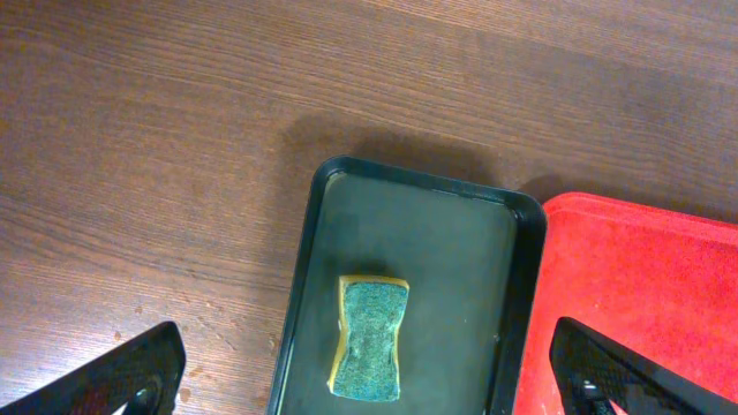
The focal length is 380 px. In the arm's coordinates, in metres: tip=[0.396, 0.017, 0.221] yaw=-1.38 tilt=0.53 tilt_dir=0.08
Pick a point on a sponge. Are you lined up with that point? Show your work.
Sponge: at (373, 295)
Where the gripper would land: (352, 267)
Error right in the picture ≈ 0.017 m
Error up in the picture ≈ -0.020 m
Picture right, in the arm's axes = (cos(yaw), sin(yaw)) = (cos(-1.38), sin(-1.38)) = (0.190, -0.982)
Picture up, in the arm's axes = (-sin(yaw), cos(yaw)) = (0.982, 0.190)
Move = error right × picture right + error up × picture up = 0.017 × (0.190, -0.982) + (-0.020) × (0.982, 0.190) = (-0.016, -0.020) m
New position = tip + move = (0.396, 0.017) + (-0.016, -0.020) = (0.380, -0.003) m
Distance to move = √((-0.016)² + (-0.020)²) = 0.026 m
Lined up (within 0.02 m)? 0.026 ≥ 0.02, so no
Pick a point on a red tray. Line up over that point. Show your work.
Red tray: at (639, 274)
Where the gripper would land: (352, 267)
Error right in the picture ≈ 0.266 m
Error up in the picture ≈ -0.006 m
Picture right, in the arm's axes = (cos(yaw), sin(yaw)) = (cos(-1.38), sin(-1.38)) = (0.190, -0.982)
Picture up, in the arm's axes = (-sin(yaw), cos(yaw)) = (0.982, 0.190)
Move = error right × picture right + error up × picture up = 0.266 × (0.190, -0.982) + (-0.006) × (0.982, 0.190) = (0.045, -0.262) m
New position = tip + move = (0.396, 0.017) + (0.045, -0.262) = (0.441, -0.245) m
Distance to move = √(0.045² + (-0.262)²) = 0.266 m
Already lined up (within 0.02 m)? 0.266 ≥ 0.02, so no
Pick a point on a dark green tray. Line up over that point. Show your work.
Dark green tray: at (439, 232)
Where the gripper would land: (352, 267)
Error right in the picture ≈ 0.076 m
Error up in the picture ≈ 0.031 m
Picture right, in the arm's axes = (cos(yaw), sin(yaw)) = (cos(-1.38), sin(-1.38)) = (0.190, -0.982)
Picture up, in the arm's axes = (-sin(yaw), cos(yaw)) = (0.982, 0.190)
Move = error right × picture right + error up × picture up = 0.076 × (0.190, -0.982) + 0.031 × (0.982, 0.190) = (0.045, -0.069) m
New position = tip + move = (0.396, 0.017) + (0.045, -0.069) = (0.441, -0.052) m
Distance to move = √(0.045² + (-0.069)²) = 0.082 m
Already lined up (within 0.02 m)? 0.082 ≥ 0.02, so no
